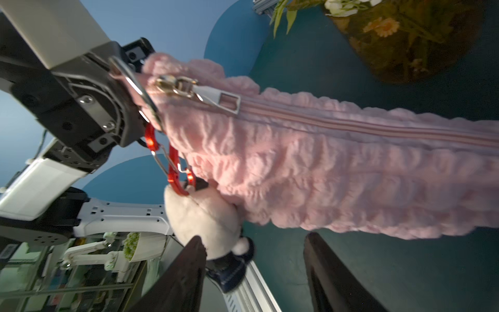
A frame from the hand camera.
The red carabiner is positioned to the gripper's left.
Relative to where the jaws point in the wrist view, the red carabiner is 0.015 m up.
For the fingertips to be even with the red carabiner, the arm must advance 0.042 m.
